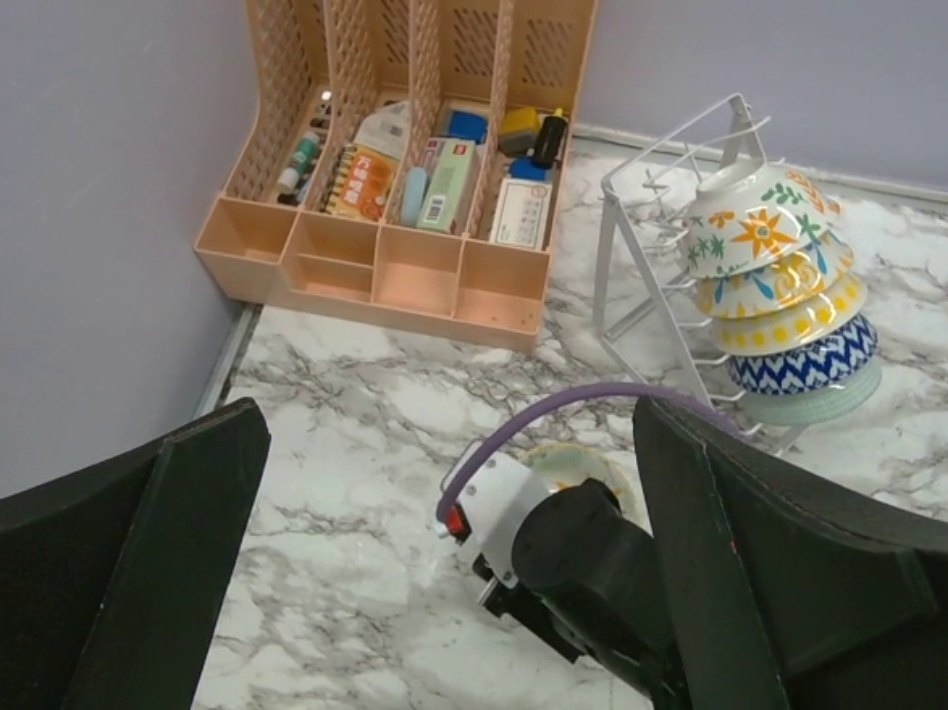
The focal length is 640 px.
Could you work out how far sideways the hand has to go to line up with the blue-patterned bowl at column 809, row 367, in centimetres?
right 25.8
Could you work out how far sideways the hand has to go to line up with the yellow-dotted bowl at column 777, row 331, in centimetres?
right 23.0
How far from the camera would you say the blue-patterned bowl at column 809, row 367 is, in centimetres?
47.7
